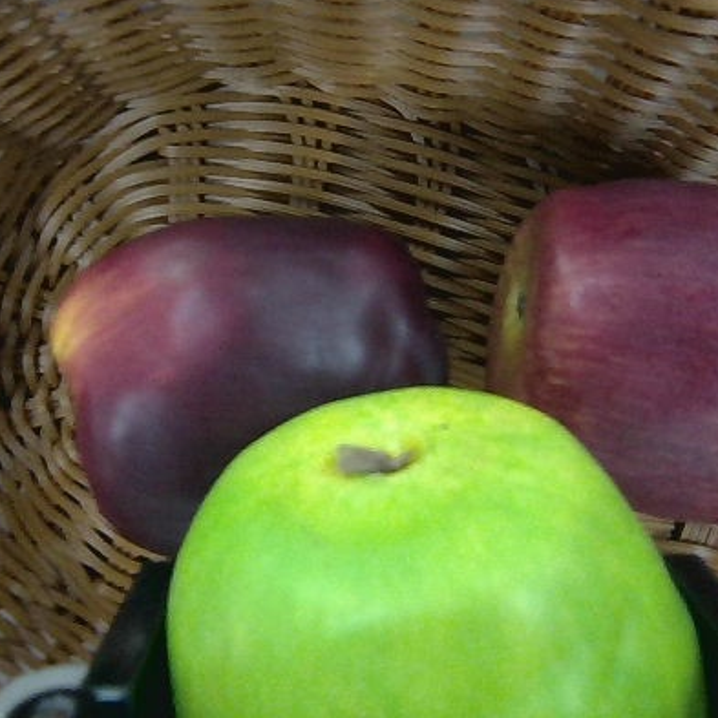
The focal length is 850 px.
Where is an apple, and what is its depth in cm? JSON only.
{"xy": [417, 552], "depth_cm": 11.8}
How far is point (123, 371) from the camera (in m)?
0.17
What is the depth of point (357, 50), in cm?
21.1
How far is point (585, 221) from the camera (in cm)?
17.6
